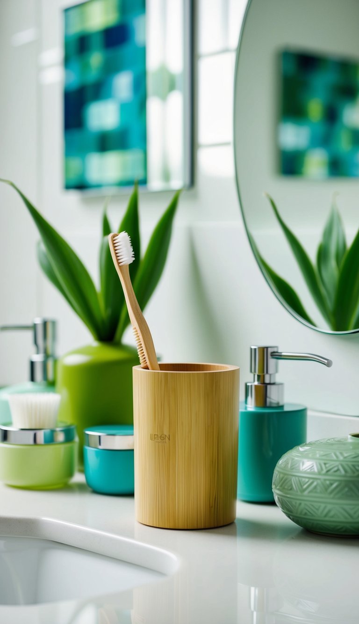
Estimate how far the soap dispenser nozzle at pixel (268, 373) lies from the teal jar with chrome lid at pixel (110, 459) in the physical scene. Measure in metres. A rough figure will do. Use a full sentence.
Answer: The Euclidean distance from the teal jar with chrome lid at pixel (110, 459) to the soap dispenser nozzle at pixel (268, 373) measures 0.15 m.
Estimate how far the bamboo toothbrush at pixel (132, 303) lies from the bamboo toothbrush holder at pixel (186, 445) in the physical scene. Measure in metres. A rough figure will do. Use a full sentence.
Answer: The Euclidean distance from the bamboo toothbrush holder at pixel (186, 445) to the bamboo toothbrush at pixel (132, 303) measures 0.11 m.
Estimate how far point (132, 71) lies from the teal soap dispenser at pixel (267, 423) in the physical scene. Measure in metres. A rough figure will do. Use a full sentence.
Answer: The Euclidean distance from the teal soap dispenser at pixel (267, 423) to point (132, 71) measures 0.42 m.
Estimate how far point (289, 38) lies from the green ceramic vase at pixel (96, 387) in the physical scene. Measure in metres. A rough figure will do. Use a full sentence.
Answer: The Euclidean distance from the green ceramic vase at pixel (96, 387) to point (289, 38) measures 0.34 m.
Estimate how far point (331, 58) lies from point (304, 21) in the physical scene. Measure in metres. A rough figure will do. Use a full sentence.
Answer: The Euclidean distance from point (304, 21) to point (331, 58) measures 0.05 m.
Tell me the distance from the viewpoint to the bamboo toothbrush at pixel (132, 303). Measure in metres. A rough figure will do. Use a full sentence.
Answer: The depth at the bamboo toothbrush at pixel (132, 303) is 0.88 m.
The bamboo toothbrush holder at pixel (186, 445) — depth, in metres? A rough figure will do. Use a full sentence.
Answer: In this image, the depth of the bamboo toothbrush holder at pixel (186, 445) is roughly 0.85 m.
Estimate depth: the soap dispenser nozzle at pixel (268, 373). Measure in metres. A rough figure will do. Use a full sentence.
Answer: The estimated depth of the soap dispenser nozzle at pixel (268, 373) from the camera is 0.93 m.
